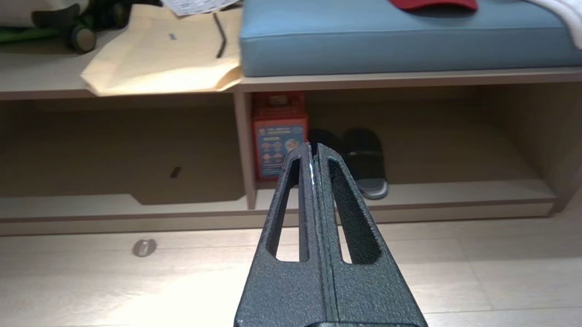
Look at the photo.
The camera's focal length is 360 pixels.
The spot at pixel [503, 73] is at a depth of 70.1 centimetres.
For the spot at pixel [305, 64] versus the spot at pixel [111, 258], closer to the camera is the spot at pixel [305, 64].
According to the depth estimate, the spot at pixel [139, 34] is 84.5 centimetres from the camera.
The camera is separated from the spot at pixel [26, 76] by 70.1 centimetres.
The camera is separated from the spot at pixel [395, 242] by 91.5 centimetres.
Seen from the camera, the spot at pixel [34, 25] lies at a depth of 71.5 centimetres.
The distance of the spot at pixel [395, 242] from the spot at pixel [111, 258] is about 72.1 centimetres.
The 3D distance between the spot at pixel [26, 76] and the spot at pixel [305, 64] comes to 56.2 centimetres.
